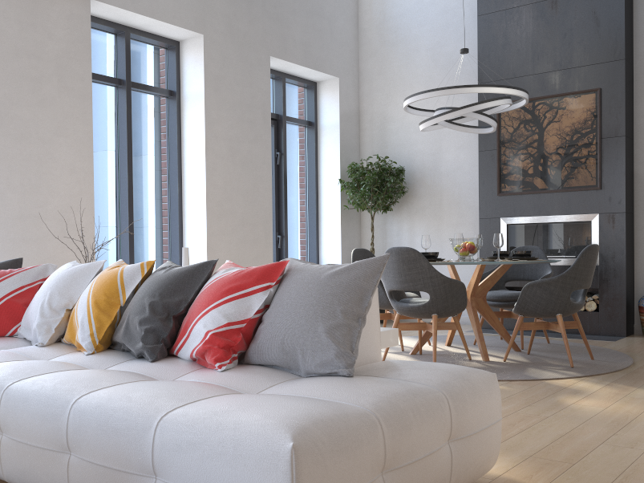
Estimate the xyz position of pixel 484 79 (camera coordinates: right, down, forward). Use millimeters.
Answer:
(1760, -1756, 7850)

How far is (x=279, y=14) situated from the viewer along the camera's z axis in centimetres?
793

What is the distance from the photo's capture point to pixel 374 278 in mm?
2552

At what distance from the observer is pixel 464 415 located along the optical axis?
7.83 ft

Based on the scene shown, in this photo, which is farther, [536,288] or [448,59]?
[448,59]

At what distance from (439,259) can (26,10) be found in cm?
370

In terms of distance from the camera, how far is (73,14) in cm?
580

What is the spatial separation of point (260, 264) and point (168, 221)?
3.55 ft

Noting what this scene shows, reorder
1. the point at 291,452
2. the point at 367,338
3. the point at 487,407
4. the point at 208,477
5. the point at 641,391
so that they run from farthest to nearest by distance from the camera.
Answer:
the point at 641,391, the point at 367,338, the point at 487,407, the point at 208,477, the point at 291,452

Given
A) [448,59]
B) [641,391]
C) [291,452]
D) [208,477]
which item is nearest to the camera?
[291,452]

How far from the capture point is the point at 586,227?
720 cm

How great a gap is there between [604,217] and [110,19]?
5.06 metres

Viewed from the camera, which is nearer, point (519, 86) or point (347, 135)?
point (519, 86)

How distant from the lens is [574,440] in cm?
322

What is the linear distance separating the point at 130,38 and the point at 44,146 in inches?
65.5

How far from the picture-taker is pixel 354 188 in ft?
27.7

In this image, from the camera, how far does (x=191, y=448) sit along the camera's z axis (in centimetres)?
186

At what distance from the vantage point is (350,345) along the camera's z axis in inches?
96.5

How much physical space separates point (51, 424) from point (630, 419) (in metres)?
2.80

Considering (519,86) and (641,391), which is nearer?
(641,391)

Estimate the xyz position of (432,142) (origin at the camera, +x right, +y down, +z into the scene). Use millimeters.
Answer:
(1314, -1176, 8571)

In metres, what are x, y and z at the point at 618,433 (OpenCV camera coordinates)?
(1.38, 0.89, 3.33)

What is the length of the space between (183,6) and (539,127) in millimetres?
3772
